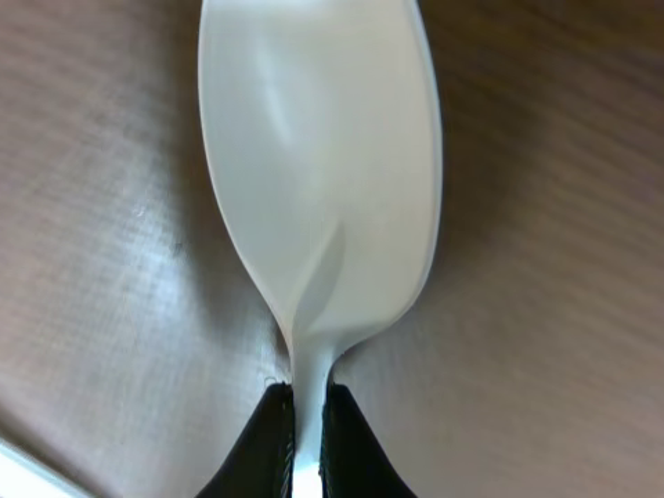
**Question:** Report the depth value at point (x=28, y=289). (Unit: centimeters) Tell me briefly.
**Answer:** It's roughly 9.1 centimeters from the lens.

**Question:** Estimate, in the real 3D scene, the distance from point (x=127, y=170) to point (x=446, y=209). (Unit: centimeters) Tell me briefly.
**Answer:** The distance is about 5.9 centimeters.

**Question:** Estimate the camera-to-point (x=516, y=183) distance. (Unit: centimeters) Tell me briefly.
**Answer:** Depth: 8.4 centimeters.

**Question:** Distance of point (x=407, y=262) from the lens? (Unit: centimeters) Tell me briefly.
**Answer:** Its depth is about 8.4 centimeters.

